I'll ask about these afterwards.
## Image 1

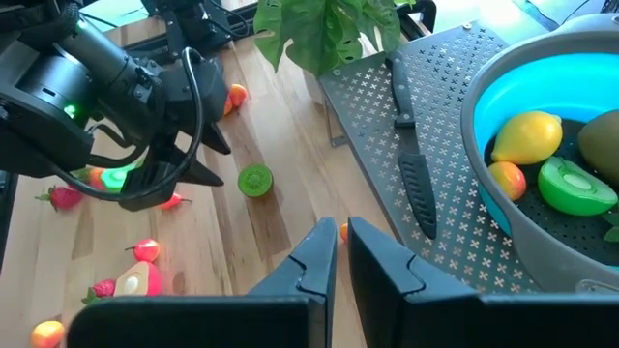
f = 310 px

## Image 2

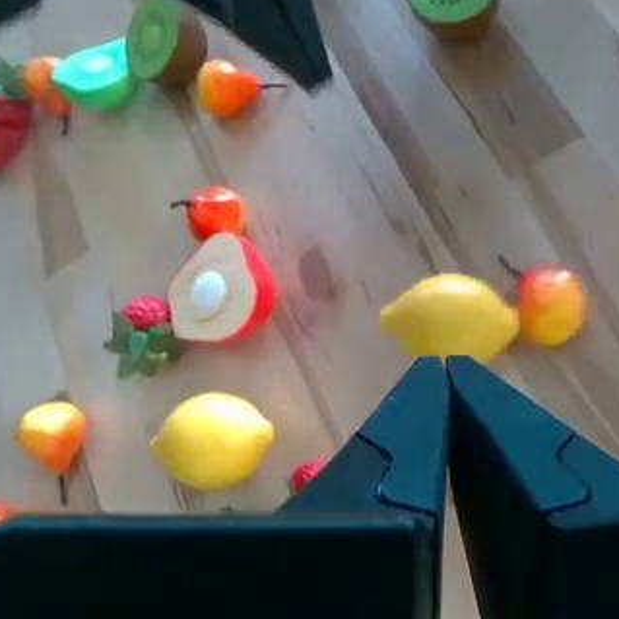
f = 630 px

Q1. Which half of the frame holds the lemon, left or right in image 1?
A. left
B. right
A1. B

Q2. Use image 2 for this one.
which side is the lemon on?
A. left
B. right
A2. A

